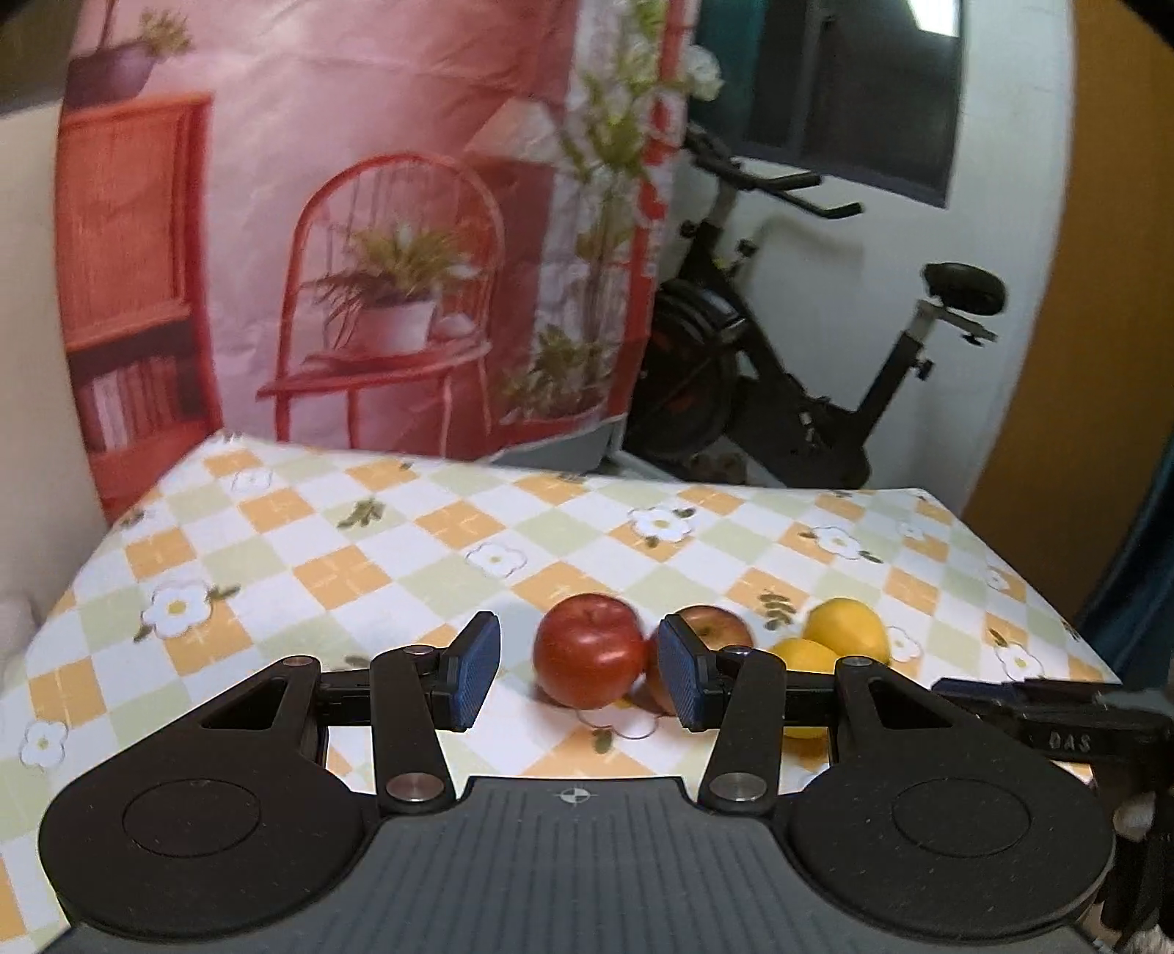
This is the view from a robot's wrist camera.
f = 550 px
Please work out how wide the red apple at pixel x=588, y=647 is. (in inches) Roughly is fine.
Answer:
2
Estimate the camera's range to the red apple at pixel x=588, y=647. (in inches) Roughly is fine.
Answer:
11
How much distance separates the camera from the exercise bike at pixel x=695, y=395, in inches? Roughly is fine.
Answer:
56
